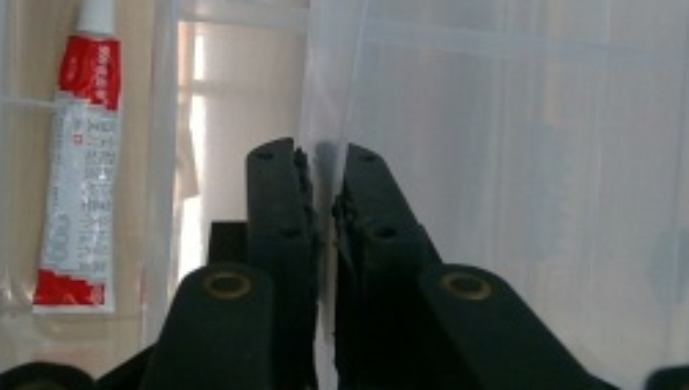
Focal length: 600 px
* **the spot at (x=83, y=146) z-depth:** 0.230 m
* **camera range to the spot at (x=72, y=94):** 0.225 m
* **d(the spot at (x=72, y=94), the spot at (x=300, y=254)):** 0.181 m
